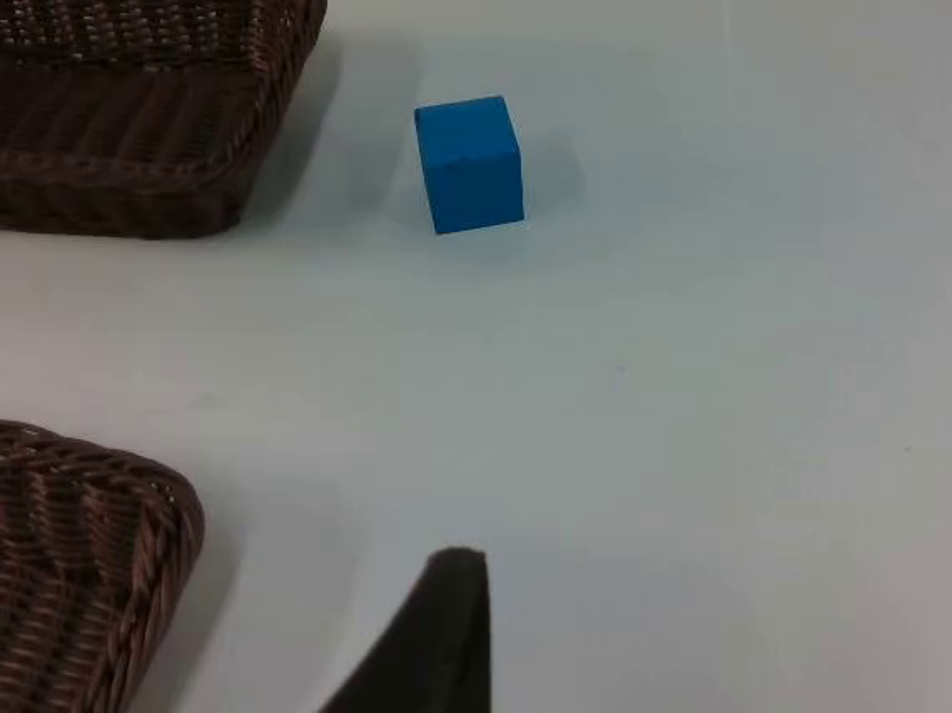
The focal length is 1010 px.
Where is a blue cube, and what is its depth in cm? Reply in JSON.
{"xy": [470, 149], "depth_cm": 51.6}
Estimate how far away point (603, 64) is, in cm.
64.5
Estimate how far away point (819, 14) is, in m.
0.672
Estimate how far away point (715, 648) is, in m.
0.396
